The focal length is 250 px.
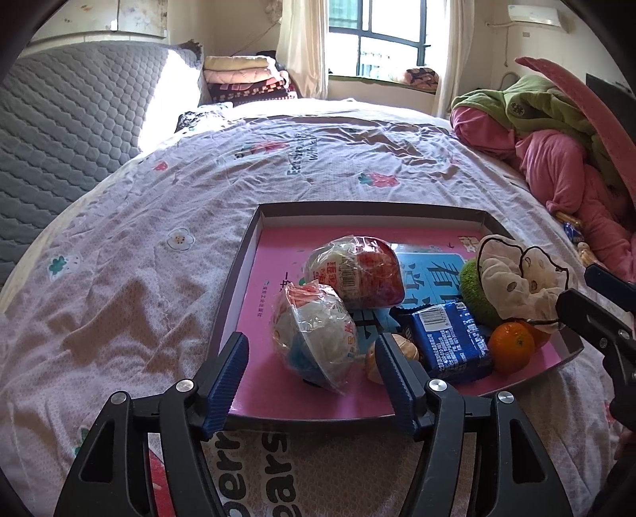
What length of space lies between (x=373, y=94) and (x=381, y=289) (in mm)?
2838

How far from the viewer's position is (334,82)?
2034mm

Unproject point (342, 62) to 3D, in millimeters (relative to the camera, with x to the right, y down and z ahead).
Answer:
(362, -2739, 2315)

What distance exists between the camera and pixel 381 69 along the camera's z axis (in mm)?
2384

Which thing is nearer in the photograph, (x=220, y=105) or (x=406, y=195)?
(x=406, y=195)

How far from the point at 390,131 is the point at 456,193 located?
40.6 centimetres

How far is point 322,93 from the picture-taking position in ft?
6.529

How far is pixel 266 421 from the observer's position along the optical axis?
0.106m

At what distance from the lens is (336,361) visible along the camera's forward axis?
4.87 inches

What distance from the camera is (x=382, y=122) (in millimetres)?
698

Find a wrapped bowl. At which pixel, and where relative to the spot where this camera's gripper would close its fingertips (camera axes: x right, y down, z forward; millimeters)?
[314, 338], offset (0, -1, -7)

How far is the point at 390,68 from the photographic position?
221.3 cm

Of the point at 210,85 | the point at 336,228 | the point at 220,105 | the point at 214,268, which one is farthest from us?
the point at 210,85

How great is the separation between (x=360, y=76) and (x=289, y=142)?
8.053 ft

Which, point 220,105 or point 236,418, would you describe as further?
point 220,105

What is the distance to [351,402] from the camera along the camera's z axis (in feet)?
0.455

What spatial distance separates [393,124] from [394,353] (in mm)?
840

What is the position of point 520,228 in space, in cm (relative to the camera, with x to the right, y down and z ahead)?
(36.1, -7.7, 31.1)
